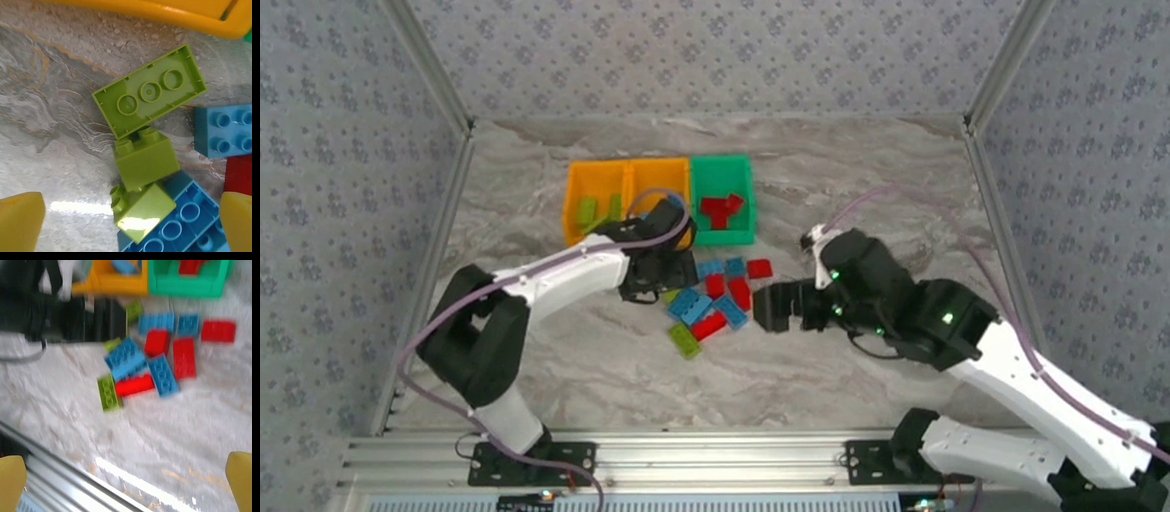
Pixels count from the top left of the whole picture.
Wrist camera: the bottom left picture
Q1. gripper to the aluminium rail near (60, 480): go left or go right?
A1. Left!

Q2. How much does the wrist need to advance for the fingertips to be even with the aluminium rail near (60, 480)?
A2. Something like 8.1 inches.

